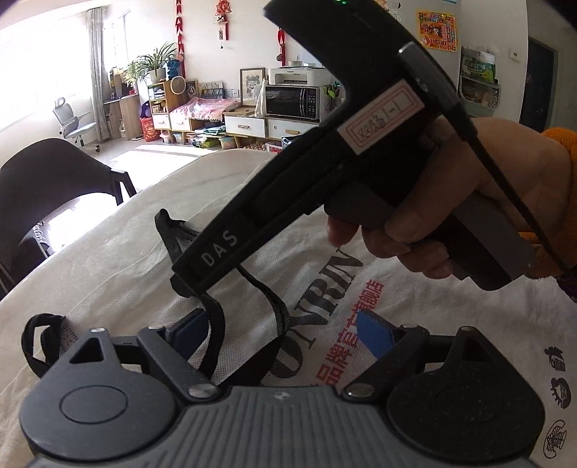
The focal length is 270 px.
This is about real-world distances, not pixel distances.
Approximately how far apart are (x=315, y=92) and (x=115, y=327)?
1.946 metres

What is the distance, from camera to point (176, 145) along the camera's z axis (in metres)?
2.844

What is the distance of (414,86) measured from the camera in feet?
0.235

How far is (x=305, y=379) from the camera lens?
0.139 meters

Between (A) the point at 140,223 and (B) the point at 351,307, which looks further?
(A) the point at 140,223

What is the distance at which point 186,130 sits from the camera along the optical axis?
262.8 centimetres

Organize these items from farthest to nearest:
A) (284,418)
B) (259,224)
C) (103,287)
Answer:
(103,287), (259,224), (284,418)

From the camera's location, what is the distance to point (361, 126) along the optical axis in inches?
3.27

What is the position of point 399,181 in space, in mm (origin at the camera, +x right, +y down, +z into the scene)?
(50, -29, 105)

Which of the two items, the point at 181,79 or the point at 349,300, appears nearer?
the point at 349,300

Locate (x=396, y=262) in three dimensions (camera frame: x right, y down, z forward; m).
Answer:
(0.095, 0.012, 0.208)

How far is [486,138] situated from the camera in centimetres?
8.1

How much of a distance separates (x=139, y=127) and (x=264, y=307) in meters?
4.219

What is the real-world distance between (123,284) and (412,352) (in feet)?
0.700

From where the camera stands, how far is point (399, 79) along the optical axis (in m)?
0.073

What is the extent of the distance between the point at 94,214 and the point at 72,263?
2.036 meters

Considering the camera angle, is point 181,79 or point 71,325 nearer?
point 71,325

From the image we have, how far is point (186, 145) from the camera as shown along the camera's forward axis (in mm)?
2779

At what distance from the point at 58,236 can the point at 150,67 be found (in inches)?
88.77

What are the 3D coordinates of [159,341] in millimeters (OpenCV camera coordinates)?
(-45, 34, 86)

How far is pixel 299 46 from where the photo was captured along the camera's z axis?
176.9cm

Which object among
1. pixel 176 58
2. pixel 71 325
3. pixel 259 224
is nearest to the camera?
pixel 259 224

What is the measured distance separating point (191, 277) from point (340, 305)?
106mm
